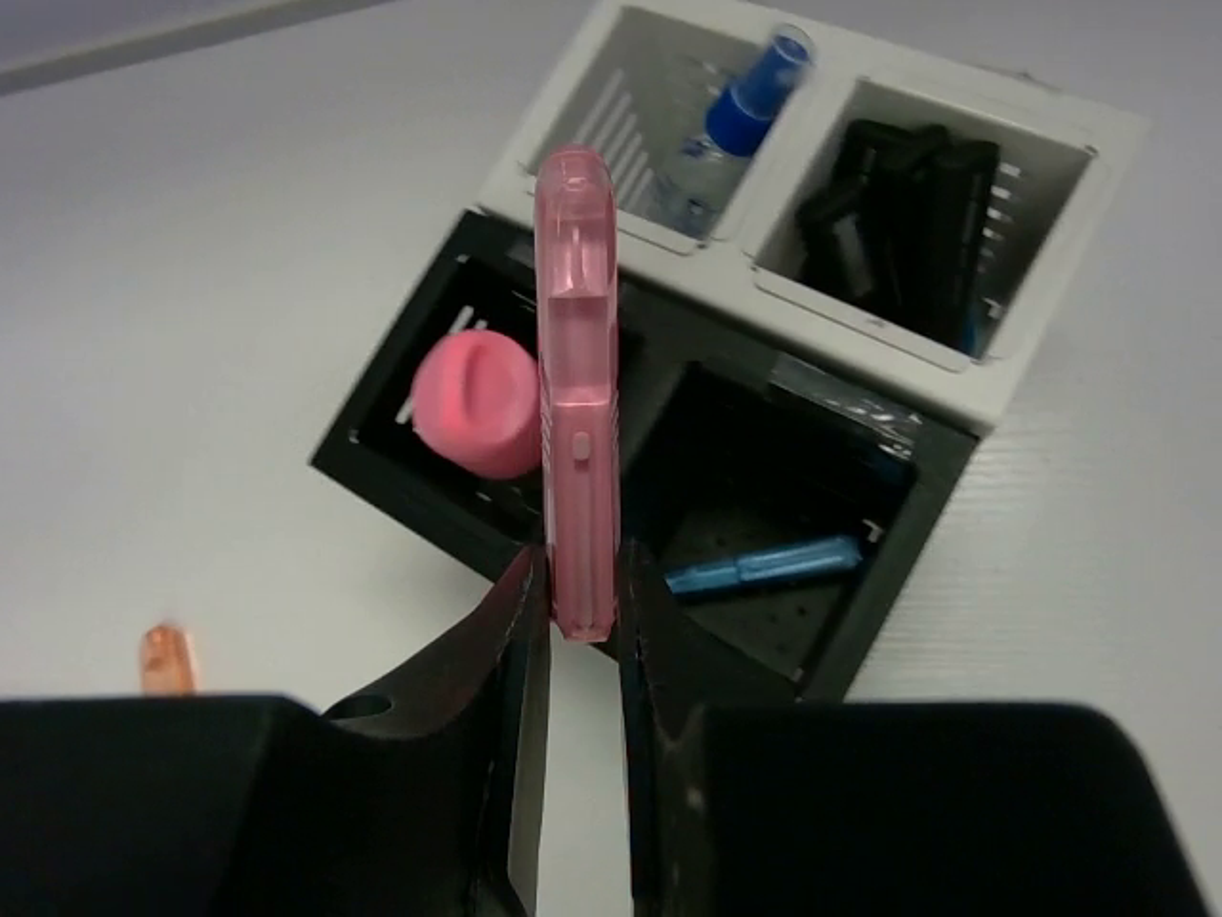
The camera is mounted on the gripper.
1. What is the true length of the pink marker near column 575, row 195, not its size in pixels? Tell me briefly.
Around 0.082 m, longest side.
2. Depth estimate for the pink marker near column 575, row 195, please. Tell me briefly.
It's roughly 0.120 m from the lens.
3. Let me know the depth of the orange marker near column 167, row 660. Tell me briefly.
I'd estimate 0.393 m.
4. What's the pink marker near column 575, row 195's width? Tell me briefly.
It measures about 0.012 m.
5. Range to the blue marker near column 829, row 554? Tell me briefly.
Roughly 0.301 m.
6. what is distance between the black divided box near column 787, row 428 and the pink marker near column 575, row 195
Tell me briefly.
Just about 0.148 m.
